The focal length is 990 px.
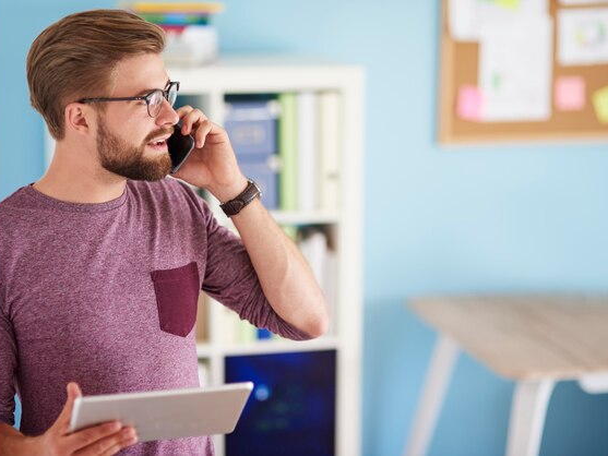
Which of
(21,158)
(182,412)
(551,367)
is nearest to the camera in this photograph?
(182,412)

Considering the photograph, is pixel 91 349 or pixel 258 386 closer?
pixel 91 349

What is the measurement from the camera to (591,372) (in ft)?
8.13

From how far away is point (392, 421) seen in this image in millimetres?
3376

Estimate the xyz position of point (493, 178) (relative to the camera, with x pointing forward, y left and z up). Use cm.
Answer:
(326, -63, 16)

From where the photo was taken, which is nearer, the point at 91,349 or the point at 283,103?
the point at 91,349

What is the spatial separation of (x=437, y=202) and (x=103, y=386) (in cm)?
195

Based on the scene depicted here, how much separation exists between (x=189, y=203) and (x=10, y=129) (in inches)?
59.0

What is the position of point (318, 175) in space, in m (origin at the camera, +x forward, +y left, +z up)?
(2.75, -0.04, 0.15)

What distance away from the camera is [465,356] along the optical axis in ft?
11.1

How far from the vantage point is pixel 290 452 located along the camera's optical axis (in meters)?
2.90

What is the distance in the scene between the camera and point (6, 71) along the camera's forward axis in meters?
2.88

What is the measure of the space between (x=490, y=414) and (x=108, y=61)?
7.77 ft

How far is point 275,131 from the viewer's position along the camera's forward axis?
2.72 metres

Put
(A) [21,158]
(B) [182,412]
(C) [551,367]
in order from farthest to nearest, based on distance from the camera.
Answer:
1. (A) [21,158]
2. (C) [551,367]
3. (B) [182,412]

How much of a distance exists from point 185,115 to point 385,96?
165 cm

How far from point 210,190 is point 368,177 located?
159 centimetres

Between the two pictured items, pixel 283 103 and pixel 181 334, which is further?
pixel 283 103

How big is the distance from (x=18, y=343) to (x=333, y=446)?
5.35 ft

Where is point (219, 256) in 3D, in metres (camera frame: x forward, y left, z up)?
(1.63, 0.14, -0.05)

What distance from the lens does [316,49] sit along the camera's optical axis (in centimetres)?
307

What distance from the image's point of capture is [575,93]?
323 cm

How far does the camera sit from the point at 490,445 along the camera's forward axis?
3442mm
